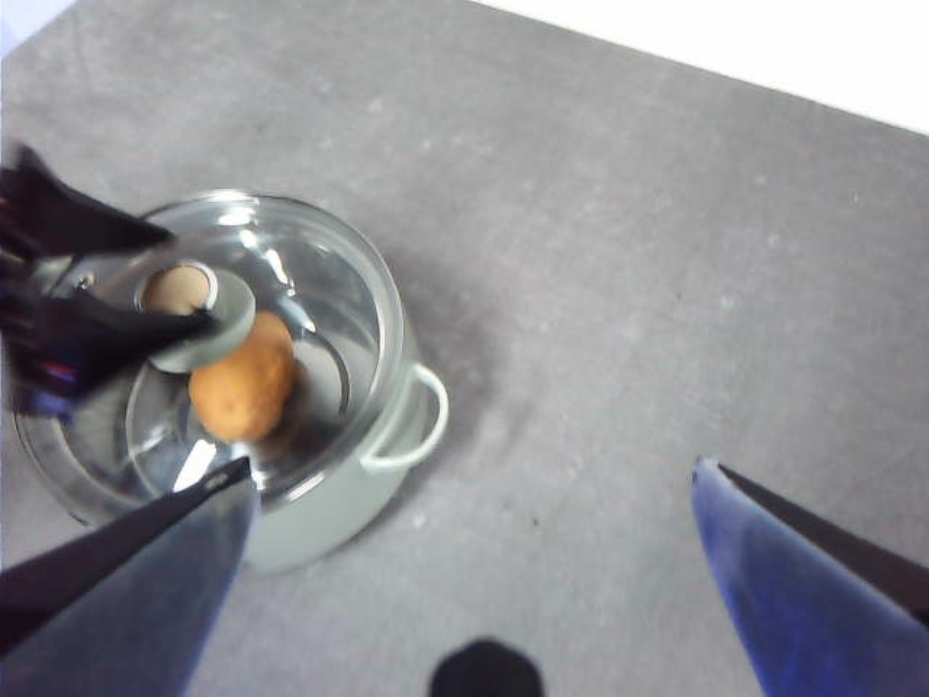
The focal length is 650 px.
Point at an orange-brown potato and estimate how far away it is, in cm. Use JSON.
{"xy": [244, 385], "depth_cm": 43.5}
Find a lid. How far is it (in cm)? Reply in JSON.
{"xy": [327, 283], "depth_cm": 48.5}
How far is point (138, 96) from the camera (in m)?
0.717
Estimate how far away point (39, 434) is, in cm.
38.5
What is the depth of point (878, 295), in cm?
56.5
